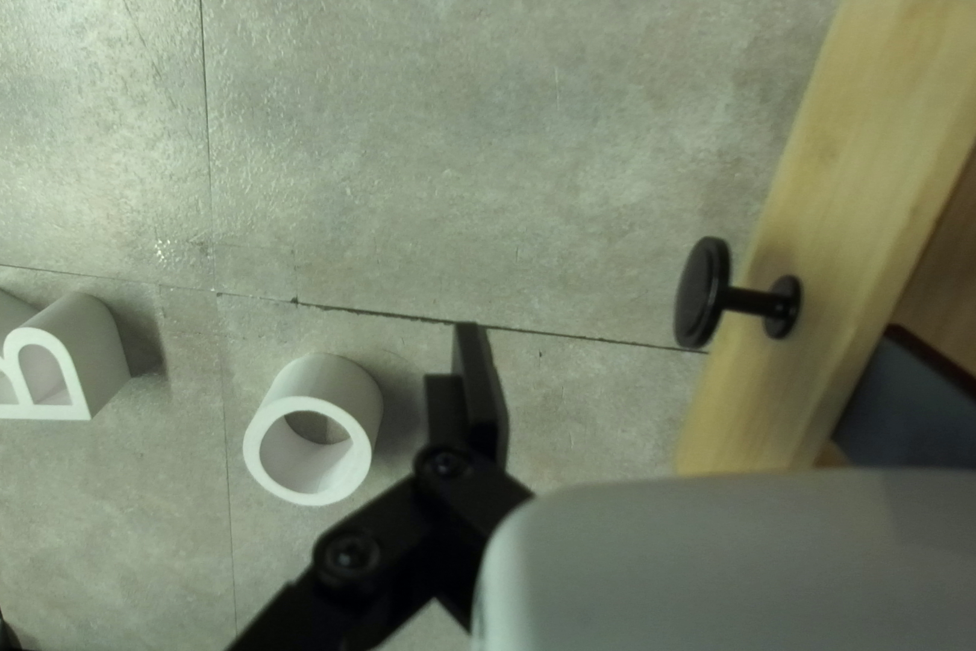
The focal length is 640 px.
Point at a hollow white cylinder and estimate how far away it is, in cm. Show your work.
Pixel: (310, 473)
Edges: (283, 498), (351, 361)
Apparent size = √((351 - 283)² + (498 - 361)²) = 153 px
Physical size ≈ 7.6 cm
Distance from the camera = focal length · physical size / apparent size = 640 · 7.6 / 153 = 31.8 cm
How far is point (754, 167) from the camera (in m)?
0.265
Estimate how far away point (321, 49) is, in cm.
26.4
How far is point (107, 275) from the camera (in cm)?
32.3
